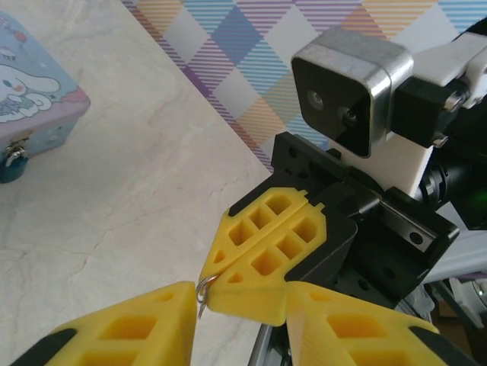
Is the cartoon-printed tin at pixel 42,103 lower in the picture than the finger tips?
No.
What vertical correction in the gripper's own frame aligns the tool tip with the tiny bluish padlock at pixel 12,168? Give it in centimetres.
It's 4.0 centimetres down.
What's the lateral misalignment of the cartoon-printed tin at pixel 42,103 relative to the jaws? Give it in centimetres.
Maybe 19.2 centimetres left.
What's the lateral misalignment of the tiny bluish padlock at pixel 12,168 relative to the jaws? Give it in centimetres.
Maybe 22.2 centimetres left.
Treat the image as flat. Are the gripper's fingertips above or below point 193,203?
In the image, the gripper's fingertips are below point 193,203.
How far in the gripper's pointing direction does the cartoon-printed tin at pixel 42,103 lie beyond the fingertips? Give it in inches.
Close to 8.9 inches.
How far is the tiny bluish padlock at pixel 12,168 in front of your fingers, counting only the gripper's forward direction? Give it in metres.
Approx. 0.199 metres.
